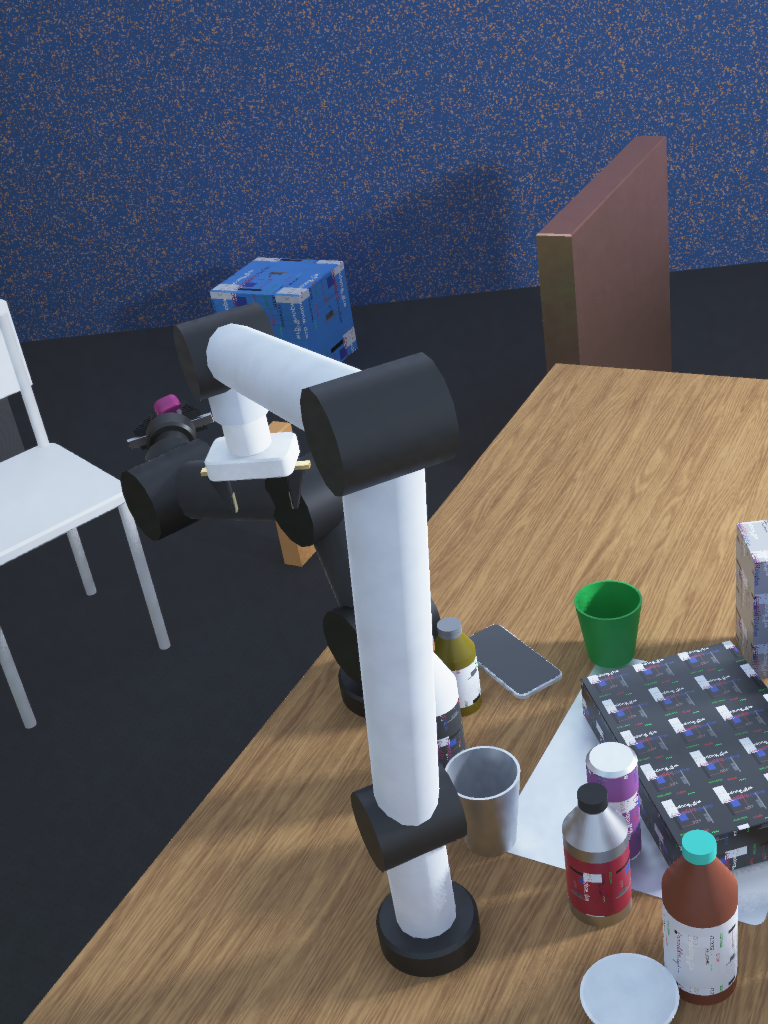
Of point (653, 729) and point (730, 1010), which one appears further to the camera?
point (653, 729)

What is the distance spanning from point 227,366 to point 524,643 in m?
0.697

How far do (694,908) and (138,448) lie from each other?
321.8 cm

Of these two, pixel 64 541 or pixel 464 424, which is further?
pixel 464 424

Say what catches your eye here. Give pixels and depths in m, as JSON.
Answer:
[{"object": "phone", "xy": [513, 662], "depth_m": 1.633}, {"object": "box", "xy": [752, 594], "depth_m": 1.490}]

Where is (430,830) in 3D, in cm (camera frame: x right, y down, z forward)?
(4.4, 30.0, 115.8)

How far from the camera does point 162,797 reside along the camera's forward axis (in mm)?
2635

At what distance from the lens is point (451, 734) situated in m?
1.407

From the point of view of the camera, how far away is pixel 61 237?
4818 mm

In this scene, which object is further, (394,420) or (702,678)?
(702,678)

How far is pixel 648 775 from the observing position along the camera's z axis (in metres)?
1.353

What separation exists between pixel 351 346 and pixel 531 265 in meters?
0.817

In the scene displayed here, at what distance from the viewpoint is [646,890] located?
129.3 centimetres

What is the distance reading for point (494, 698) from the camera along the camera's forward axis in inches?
62.57

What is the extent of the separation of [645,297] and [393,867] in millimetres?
2672

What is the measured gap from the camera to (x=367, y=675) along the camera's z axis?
3.362 ft

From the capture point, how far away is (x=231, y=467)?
130.6 centimetres

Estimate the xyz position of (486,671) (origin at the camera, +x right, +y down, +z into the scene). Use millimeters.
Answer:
(136, 211, 1631)
